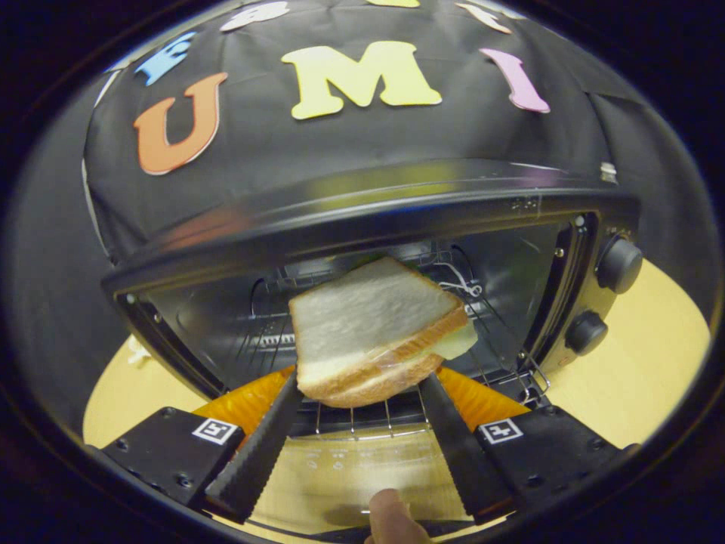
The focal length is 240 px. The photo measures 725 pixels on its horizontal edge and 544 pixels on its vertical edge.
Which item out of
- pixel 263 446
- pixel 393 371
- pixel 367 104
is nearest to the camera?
pixel 263 446

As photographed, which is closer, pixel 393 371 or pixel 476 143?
pixel 393 371

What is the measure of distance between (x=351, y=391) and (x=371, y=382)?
12mm

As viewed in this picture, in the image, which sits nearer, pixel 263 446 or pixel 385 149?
pixel 263 446

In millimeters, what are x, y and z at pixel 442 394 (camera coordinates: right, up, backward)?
(40, -69, -102)

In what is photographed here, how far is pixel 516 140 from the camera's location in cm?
44.9

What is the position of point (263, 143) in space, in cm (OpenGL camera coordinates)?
(-21.5, 32.3, -42.6)

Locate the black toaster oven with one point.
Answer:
(357, 219)

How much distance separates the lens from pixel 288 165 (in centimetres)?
45.2

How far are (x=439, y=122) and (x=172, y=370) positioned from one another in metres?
0.649

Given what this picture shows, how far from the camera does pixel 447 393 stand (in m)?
0.103

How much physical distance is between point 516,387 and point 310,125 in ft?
1.954

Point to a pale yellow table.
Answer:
(629,363)

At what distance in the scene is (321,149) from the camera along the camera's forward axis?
1.465 feet

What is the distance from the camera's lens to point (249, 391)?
10.2 centimetres

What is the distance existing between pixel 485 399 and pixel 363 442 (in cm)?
11.3

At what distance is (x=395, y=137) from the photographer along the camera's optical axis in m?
0.446

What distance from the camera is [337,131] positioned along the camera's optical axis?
43.4cm

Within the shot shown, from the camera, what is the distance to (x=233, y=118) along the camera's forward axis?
0.387 m
